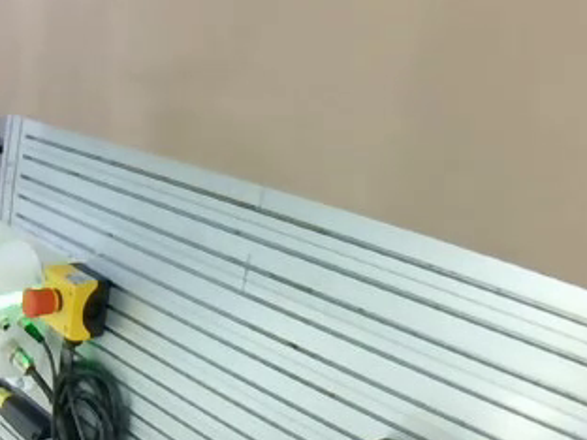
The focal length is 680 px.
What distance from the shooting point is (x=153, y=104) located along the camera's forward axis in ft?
1.925

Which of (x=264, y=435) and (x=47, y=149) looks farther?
(x=47, y=149)

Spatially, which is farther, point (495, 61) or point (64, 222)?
point (64, 222)

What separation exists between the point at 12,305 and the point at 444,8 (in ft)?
2.300

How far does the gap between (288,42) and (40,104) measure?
0.333 m

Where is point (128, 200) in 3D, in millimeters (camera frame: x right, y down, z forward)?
(-202, -26, 824)

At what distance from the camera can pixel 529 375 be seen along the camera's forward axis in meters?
0.528

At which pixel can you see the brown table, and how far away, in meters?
[450, 23], 0.419 meters

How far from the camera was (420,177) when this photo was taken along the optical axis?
0.436 m

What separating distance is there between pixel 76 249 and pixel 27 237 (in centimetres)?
12.3

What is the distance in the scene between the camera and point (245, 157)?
52.5 centimetres

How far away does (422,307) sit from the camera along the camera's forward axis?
0.587 metres

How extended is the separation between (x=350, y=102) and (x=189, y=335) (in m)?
0.400

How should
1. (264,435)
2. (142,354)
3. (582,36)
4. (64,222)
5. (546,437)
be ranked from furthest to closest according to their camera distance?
(64,222)
(142,354)
(264,435)
(546,437)
(582,36)

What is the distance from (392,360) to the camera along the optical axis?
60.7 cm

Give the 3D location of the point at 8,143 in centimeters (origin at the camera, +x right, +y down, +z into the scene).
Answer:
(-44.2, -12.5, 100.2)

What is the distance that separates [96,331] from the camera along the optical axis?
2.793ft

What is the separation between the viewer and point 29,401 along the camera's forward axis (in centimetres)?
95.6

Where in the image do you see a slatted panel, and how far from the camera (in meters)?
[283, 360], 0.685 meters
